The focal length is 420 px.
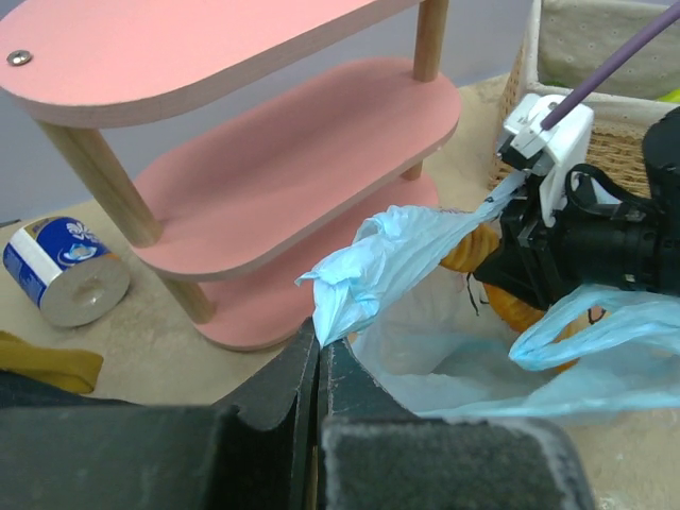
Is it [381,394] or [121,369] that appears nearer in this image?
[381,394]

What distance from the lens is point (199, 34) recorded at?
24.8 cm

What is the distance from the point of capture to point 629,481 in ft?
1.372

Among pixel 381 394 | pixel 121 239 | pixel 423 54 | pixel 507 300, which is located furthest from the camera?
pixel 121 239

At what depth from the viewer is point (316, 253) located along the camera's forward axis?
558 mm

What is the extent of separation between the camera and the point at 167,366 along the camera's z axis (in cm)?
50.6

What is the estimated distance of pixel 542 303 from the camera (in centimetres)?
31.8

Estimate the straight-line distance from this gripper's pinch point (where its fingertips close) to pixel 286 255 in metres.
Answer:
0.415

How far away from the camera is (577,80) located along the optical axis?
0.692m

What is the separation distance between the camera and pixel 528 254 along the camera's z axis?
0.289 m

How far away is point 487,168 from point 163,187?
0.495 meters

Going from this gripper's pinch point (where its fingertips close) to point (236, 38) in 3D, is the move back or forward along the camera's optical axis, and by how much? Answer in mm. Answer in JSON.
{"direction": "forward", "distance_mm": 95}

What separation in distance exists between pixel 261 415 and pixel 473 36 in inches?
32.79

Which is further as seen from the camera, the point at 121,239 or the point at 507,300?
the point at 121,239

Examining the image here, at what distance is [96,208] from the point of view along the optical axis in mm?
659

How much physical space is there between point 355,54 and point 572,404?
598mm

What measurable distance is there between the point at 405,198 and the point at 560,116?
1.222ft

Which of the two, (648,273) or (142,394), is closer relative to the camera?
(648,273)

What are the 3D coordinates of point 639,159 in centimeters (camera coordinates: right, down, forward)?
(38.0, -12.8, 53.2)

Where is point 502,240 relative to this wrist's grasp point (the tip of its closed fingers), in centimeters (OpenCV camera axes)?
(12.6, -3.8, 16.5)

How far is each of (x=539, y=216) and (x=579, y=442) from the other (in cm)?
30.3

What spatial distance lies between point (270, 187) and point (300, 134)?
8.0cm

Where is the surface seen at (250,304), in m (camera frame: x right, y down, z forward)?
(-0.121, 0.057, 0.519)

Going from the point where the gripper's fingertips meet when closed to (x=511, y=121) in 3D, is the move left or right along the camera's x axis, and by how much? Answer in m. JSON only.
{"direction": "right", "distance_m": 0.109}

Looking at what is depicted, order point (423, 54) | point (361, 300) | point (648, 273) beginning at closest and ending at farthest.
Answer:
point (361, 300) < point (648, 273) < point (423, 54)

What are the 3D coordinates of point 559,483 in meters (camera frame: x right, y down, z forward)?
(0.016, 0.017, 0.031)

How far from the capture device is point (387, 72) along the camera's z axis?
498 millimetres
